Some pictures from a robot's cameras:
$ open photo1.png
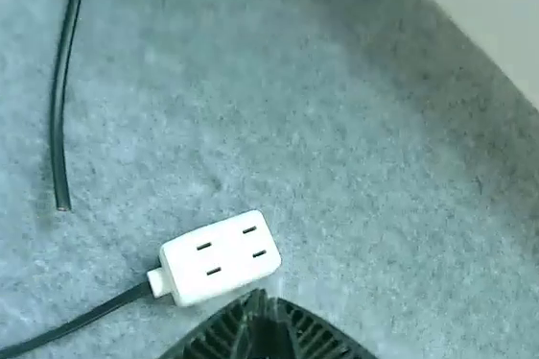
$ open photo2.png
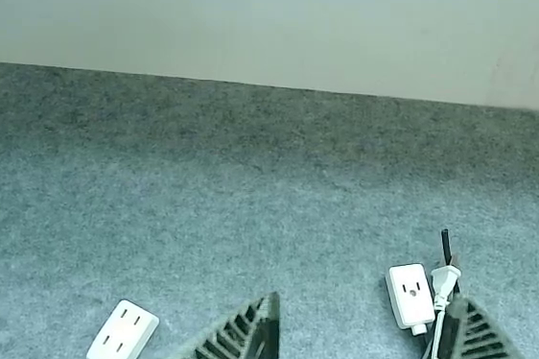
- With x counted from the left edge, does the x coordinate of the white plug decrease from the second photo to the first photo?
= yes
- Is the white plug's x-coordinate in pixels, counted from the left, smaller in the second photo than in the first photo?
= no
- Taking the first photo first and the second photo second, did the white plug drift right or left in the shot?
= right
